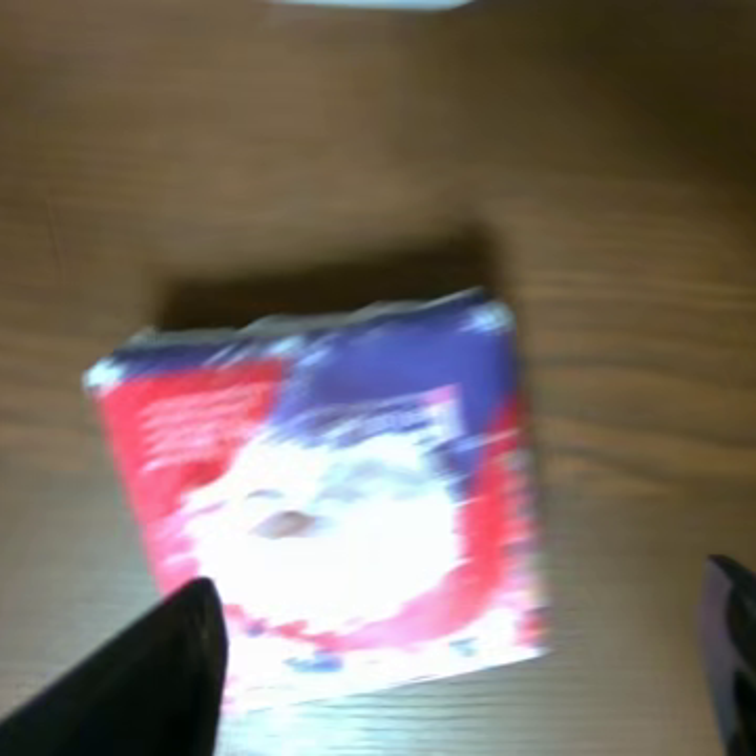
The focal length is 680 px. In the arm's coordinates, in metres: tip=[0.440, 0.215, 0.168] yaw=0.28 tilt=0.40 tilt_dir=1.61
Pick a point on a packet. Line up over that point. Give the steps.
Packet: pixel (320, 452)
Where the gripper would land: (407, 476)
Offset right in the image: about -0.026 m
Offset up in the image: about 0.007 m
Image right, in the arm's axes = (cos(yaw), sin(yaw)) = (cos(0.28), sin(0.28)) = (0.961, 0.276)
Image up, in the arm's axes = (-sin(yaw), cos(yaw)) = (-0.276, 0.961)
Move = offset right * image right + offset up * image up = -0.026 * (0.961, 0.276) + 0.007 * (-0.276, 0.961) = (-0.027, 0.000) m
New position = tip + move = (0.440, 0.215) + (-0.027, 0.000) = (0.413, 0.215) m
Length of the move = sqrt((-0.027)^2 + 0.000^2) = 0.027 m
Lined up to begin with (within 0.02 m)? 0.027 >= 0.02, so no
